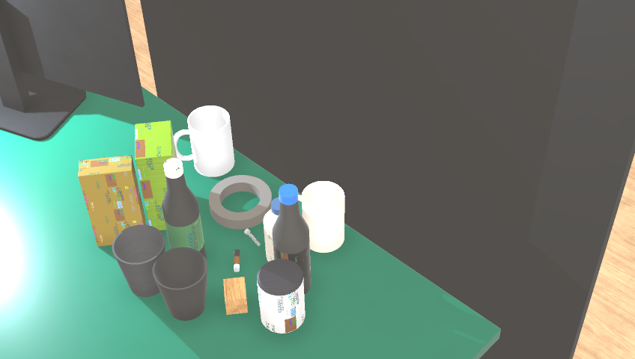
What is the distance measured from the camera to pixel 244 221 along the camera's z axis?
5.616 feet

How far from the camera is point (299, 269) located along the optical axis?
4.969 feet

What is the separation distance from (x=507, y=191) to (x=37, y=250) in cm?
89.3

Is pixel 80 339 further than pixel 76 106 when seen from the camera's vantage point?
No

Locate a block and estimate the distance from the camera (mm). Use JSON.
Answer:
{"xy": [235, 295], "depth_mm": 1569}

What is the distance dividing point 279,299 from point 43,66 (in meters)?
0.730

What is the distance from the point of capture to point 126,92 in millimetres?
1808

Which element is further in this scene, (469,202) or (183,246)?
(469,202)

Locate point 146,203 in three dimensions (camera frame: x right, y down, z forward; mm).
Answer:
(-301, 43, 1673)

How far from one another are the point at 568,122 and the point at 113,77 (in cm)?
83.8

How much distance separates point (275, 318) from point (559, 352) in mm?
780

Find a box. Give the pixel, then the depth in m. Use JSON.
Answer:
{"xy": [151, 167], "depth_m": 1.614}

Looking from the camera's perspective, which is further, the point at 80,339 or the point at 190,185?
the point at 190,185

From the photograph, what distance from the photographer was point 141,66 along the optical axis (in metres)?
3.304

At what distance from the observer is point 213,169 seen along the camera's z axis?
180.6cm

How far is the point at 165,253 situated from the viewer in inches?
61.30

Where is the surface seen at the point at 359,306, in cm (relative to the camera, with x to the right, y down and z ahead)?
(7.0, 21.3, 159.8)

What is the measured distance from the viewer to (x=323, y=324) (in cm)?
157.3

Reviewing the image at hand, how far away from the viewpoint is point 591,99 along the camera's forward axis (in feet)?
5.192
